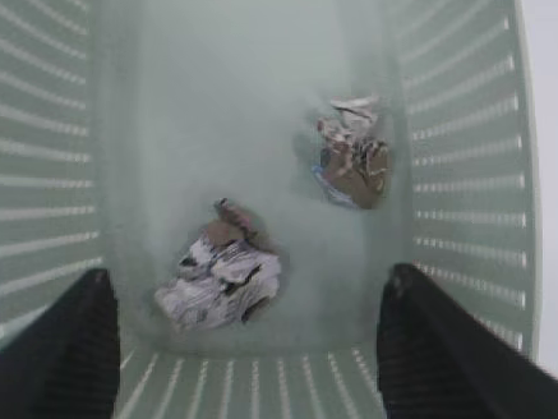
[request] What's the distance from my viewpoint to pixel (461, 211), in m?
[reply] 0.211
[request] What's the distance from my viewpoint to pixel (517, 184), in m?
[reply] 0.177
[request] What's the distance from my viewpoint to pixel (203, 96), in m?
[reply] 0.256
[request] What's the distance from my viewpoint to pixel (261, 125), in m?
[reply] 0.257
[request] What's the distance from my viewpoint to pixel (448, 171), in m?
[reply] 0.219
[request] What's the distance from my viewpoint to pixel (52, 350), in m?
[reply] 0.088
